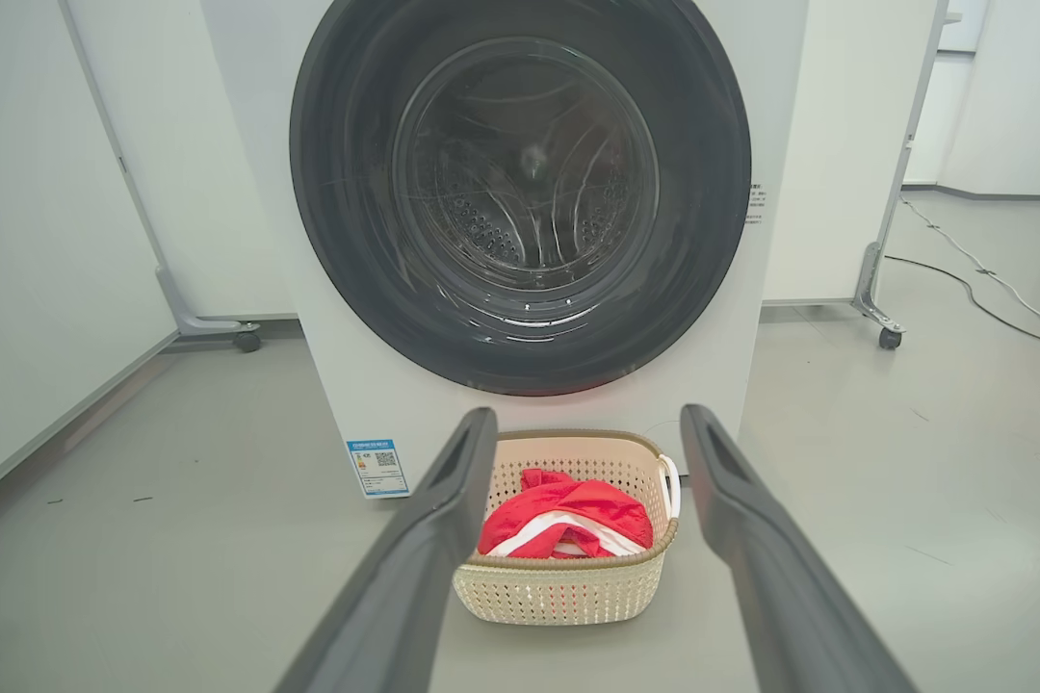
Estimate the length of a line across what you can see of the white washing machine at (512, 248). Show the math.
Real size ≈ 54.1 cm
Edges: (283, 248), (767, 248)
Apparent size = 767 − 283 = 484 px
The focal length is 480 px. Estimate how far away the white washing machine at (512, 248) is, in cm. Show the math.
Distance from the camera = focal length × real size ÷ apparent size = 480 × 54.1 ÷ 484 = 53.7 cm
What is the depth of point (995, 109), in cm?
251.5
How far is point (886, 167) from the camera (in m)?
1.041
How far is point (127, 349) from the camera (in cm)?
96.2
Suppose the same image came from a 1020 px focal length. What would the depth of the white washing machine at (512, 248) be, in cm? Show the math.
Distance from the camera = focal length × real size ÷ apparent size = 1020 × 54.1 ÷ 484 = 114.0 cm
